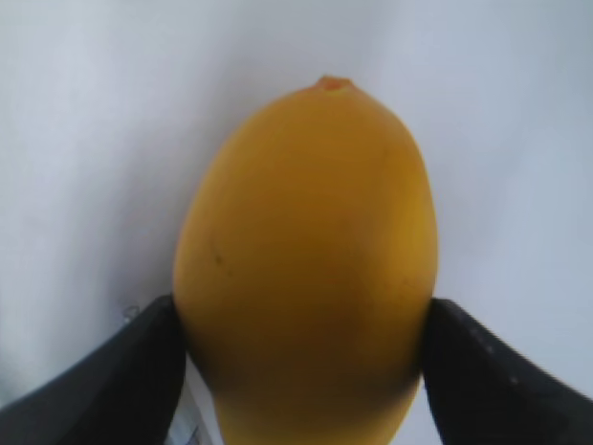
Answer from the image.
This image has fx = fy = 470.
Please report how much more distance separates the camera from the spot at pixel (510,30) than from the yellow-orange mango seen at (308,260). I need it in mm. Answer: 64
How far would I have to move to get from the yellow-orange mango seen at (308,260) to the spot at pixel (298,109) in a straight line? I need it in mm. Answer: 33
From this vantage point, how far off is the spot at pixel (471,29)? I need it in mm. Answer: 152
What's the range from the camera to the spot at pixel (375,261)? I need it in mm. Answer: 93
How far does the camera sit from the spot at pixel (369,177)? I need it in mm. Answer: 95
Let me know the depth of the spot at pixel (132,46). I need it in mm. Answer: 134
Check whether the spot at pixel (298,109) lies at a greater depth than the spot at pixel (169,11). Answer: no
